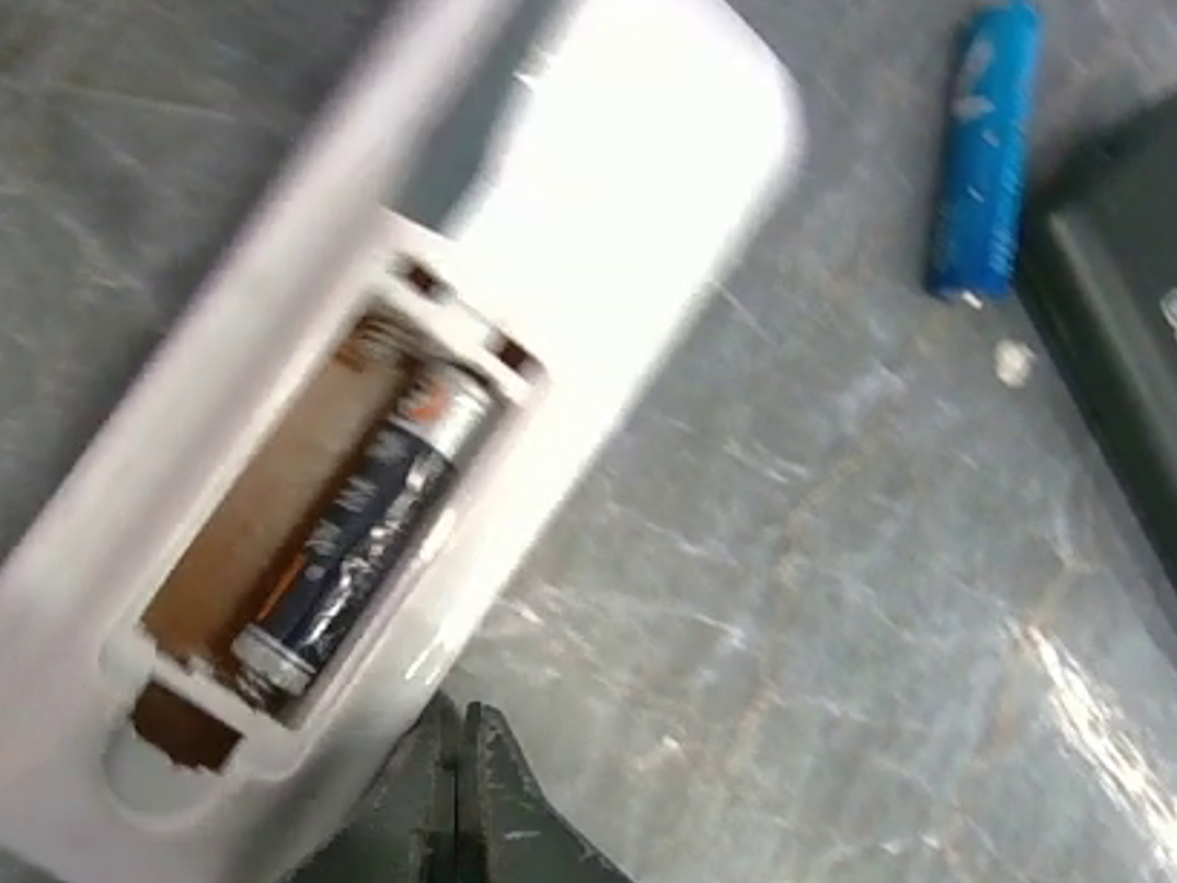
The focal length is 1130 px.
* **longest extent of the dark blue battery seen at <988, 104>:** 4.3 cm
* **the dark blue battery seen at <988, 104> - width:** 1.1 cm
* **the dark blue battery seen at <988, 104> distance to camera:** 16.4 cm
